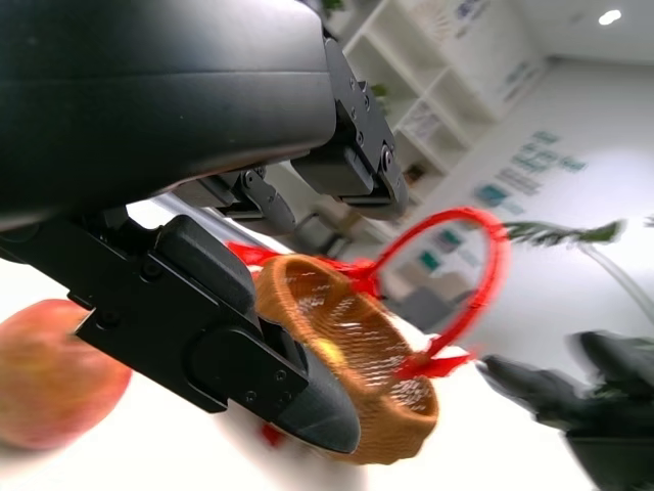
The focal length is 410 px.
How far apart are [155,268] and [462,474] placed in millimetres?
486

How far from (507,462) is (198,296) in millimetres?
630

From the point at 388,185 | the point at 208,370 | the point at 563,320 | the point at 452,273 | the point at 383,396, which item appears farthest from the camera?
the point at 452,273

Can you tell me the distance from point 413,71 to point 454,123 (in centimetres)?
66.0

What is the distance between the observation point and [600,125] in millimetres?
3140

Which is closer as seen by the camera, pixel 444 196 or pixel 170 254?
pixel 170 254

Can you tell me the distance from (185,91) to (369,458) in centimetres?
28.6

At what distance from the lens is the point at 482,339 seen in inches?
120.60

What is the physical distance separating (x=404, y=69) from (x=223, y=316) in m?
4.202

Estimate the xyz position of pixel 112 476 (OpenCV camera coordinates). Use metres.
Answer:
(-0.113, 0.119, 0.206)

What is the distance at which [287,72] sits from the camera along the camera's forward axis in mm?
74

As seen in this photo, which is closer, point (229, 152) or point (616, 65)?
point (229, 152)

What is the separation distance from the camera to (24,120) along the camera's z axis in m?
0.048

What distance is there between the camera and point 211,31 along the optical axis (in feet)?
0.198

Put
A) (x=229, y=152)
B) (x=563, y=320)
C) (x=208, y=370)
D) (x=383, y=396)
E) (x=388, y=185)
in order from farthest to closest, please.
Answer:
1. (x=563, y=320)
2. (x=383, y=396)
3. (x=388, y=185)
4. (x=208, y=370)
5. (x=229, y=152)

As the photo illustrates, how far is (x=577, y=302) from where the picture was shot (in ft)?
8.776

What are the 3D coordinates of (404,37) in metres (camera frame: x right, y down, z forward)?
(0.664, -1.924, 3.721)

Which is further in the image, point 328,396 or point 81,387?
point 81,387

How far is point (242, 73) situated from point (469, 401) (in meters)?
0.737

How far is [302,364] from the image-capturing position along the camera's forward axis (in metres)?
0.104

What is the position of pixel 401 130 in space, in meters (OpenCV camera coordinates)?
(0.685, -1.147, 4.032)

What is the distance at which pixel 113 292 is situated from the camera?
7.8cm

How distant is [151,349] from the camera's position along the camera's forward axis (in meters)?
0.082
